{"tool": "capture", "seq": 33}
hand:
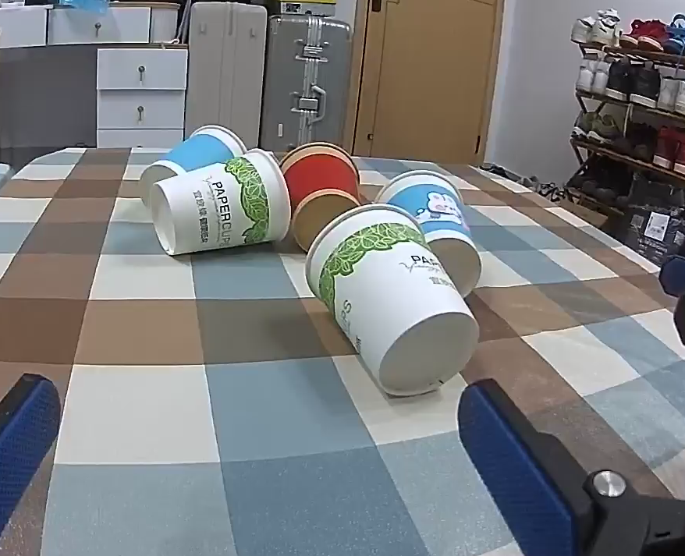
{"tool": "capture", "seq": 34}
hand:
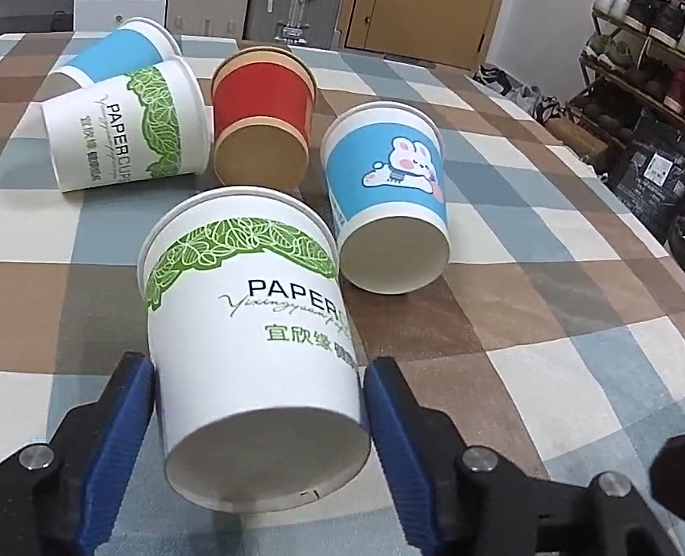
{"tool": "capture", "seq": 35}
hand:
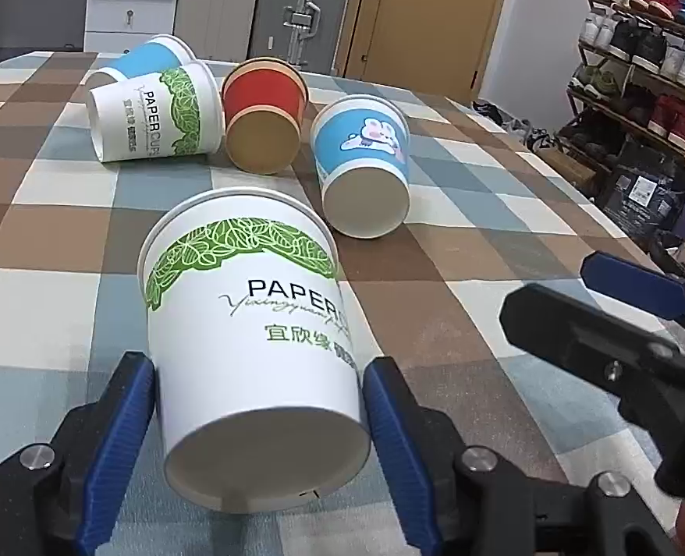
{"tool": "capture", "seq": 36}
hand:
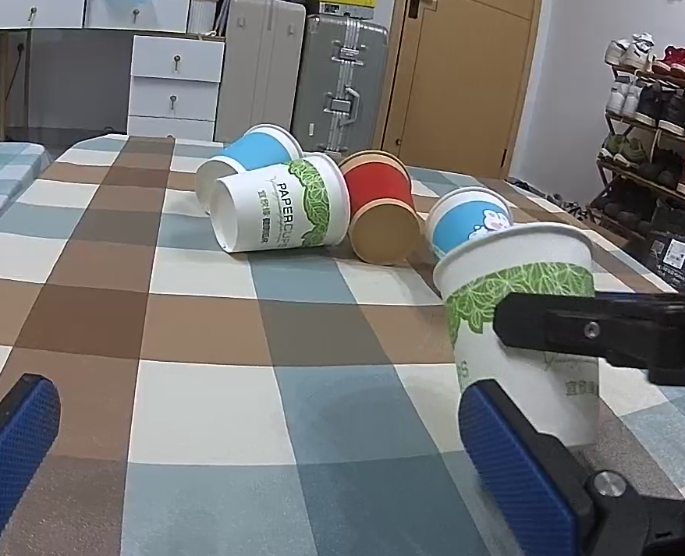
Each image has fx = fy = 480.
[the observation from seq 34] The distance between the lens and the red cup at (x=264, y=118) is 0.24 m.
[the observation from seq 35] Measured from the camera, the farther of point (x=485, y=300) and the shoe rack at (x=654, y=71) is the shoe rack at (x=654, y=71).
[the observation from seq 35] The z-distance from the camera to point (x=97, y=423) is 0.08 m.
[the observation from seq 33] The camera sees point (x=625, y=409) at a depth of 0.24 m.
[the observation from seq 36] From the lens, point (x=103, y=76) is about 1.84 m away.
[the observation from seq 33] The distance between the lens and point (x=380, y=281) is 0.22 m.
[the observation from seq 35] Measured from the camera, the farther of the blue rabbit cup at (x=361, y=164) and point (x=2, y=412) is the blue rabbit cup at (x=361, y=164).
